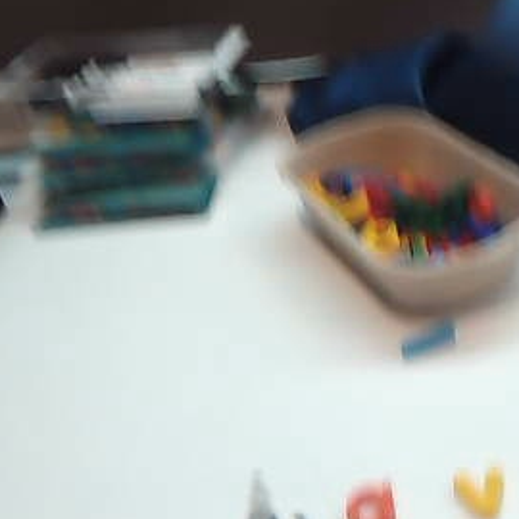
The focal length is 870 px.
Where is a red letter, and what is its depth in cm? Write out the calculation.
Position in the image: (373, 510)
Endpoints: (345, 510), (396, 510)
Apparent span = 396 - 345 = 51 px
Real span: about 2.3 cm
Depth = focal length * real span / apparent span = 870 * 2.3 / 51 = 39.2 cm
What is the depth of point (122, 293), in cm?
55.4
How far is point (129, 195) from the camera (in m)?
0.635
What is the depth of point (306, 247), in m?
0.572
